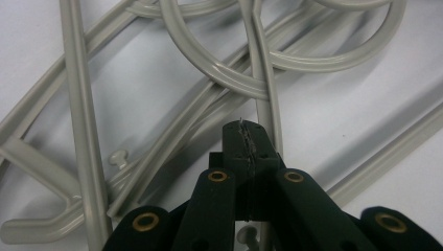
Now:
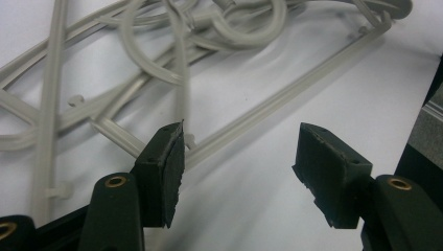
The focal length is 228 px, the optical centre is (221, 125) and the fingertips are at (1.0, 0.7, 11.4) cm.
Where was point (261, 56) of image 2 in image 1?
[350, 70]
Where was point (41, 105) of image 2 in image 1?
[77, 157]
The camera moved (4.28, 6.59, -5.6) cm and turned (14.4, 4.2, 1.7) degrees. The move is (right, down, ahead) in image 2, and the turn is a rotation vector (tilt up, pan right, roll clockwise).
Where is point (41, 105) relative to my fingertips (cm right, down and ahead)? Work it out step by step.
Match in image 1: (77, 157)
Lens distortion: small
Without the rotation = (77, 157) rotated by (-14.4, -4.2, -1.7) degrees = (42, 228)
Parallax in y = 228 - 105 = 123 px
Pixels from centre = 228 - 125 = 103 px
Depth = (focal length × move down - pixels from centre × move ahead) / parallax = (228 × 6.59 - 103 × (-5.6)) / 123 = (1502.52 - (-576.8)) / 123 = 2079.32 / 123 = 16.9 cm
Right of the camera ≈ -13.6 cm
Down from the camera ≈ -1.5 cm
Offset = (right, down, depth) - fingertips = (-13.6, -1.5, 16.9) - (1.0, 0.7, 11.4) = (-14.6, -2.2, 5.5) cm
Would closing now pinch that exact spot? no
